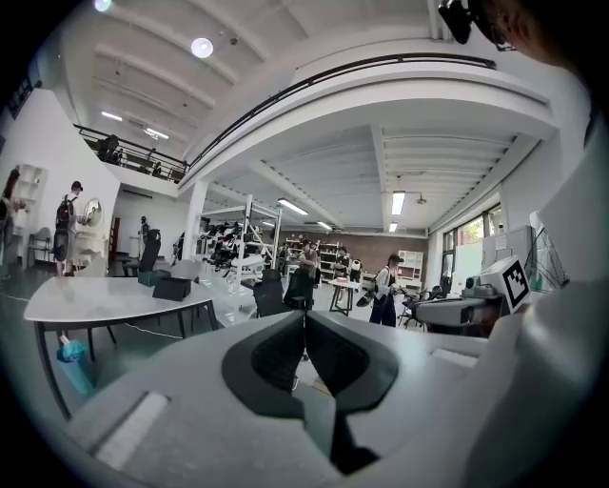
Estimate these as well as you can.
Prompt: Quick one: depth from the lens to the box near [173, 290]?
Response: The box near [173, 290] sits about 0.712 meters away.

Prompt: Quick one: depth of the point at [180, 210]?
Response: The point at [180, 210] sits about 4.808 meters away.

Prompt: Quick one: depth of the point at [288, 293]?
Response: The point at [288, 293] sits about 2.491 meters away.

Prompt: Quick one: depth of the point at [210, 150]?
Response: The point at [210, 150] sits about 3.233 meters away.

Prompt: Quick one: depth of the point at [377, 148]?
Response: The point at [377, 148] sits about 1.479 meters away.

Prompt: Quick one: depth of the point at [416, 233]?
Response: The point at [416, 233] sits about 4.571 meters away.

